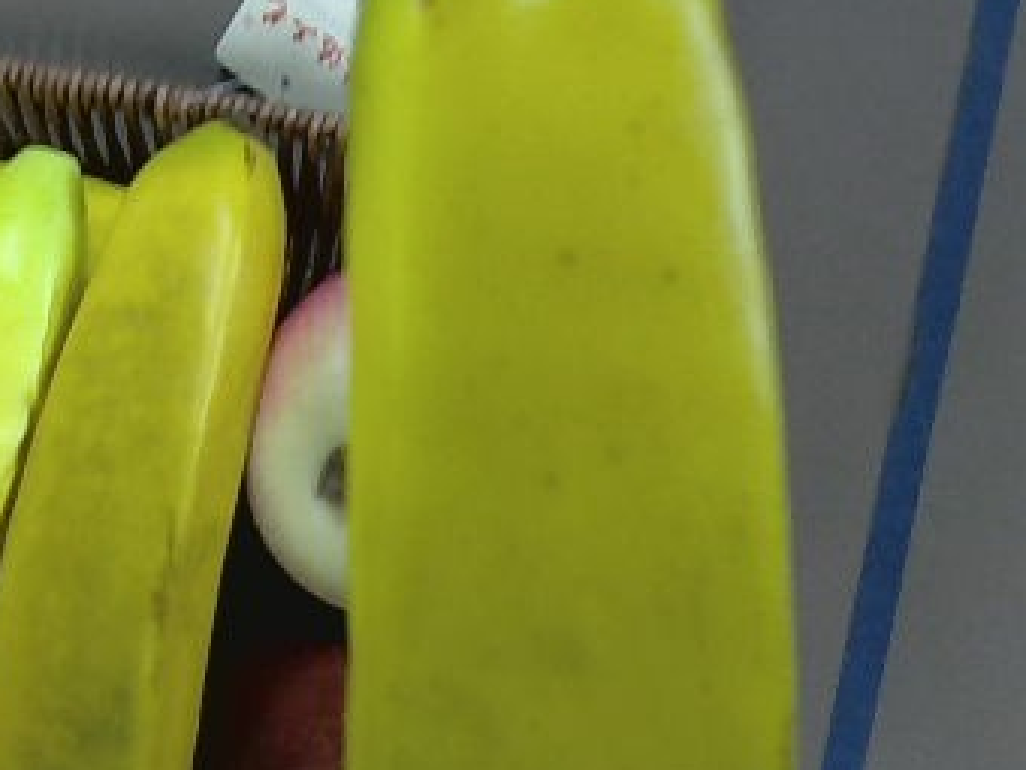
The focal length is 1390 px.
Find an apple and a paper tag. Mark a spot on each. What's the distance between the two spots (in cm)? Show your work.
Apple: pixel (294, 481), depth ≈ 28.7 cm
Paper tag: pixel (288, 43), depth ≈ 36.6 cm
Gap in the image plane ≈ 10.5 cm
Depth gap = 36.6 - 28.7 = 7.9 cm
Distance = √(gap in the image plane² + depth gap²) = √(10.5² + 7.9²) = 13.1 cm
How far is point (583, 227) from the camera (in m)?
0.106
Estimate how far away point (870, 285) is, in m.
0.353
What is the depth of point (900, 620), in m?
0.347
